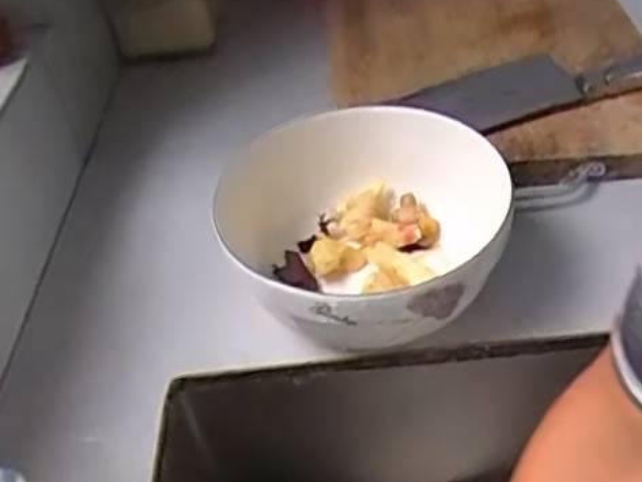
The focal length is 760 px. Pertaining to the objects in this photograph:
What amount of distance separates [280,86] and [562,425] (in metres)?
0.74

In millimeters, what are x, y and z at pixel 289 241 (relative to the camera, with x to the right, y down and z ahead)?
(-25, 0, 604)

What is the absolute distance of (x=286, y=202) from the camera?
1.940 feet

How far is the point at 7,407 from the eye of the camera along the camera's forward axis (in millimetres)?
522

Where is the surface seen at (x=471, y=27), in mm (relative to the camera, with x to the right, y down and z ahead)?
(161, -228, 804)

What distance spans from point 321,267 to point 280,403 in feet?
0.34

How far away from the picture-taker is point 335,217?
605mm

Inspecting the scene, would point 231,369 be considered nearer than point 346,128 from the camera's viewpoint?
Yes

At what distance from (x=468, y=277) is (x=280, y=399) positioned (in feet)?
0.58

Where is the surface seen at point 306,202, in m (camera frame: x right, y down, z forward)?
(-0.011, -0.031, 0.599)

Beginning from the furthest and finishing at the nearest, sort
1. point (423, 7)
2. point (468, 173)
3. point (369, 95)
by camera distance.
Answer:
point (423, 7), point (369, 95), point (468, 173)

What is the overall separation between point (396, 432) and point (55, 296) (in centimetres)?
28.1

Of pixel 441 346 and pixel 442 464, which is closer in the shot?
pixel 441 346

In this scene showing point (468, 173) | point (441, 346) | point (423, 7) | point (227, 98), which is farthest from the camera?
point (227, 98)

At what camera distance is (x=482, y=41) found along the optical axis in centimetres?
78.2

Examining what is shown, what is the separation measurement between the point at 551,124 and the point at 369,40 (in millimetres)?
247

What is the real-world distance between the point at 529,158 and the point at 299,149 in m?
0.20

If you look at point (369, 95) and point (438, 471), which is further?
point (369, 95)

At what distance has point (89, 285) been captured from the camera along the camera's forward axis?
0.61 meters

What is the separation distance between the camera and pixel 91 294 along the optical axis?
61.0 centimetres

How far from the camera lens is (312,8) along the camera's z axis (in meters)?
1.05

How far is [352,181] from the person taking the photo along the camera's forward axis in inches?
23.87

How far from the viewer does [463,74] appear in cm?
73.9
